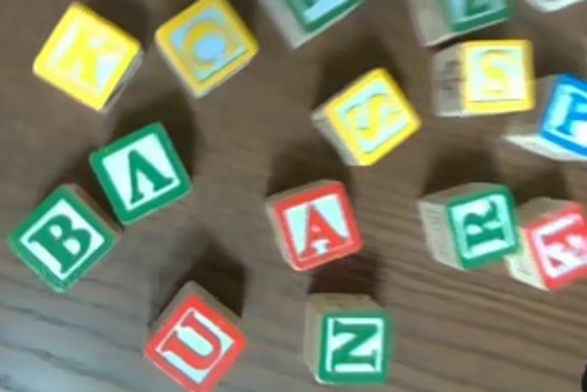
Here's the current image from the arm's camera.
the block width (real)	31 millimetres.
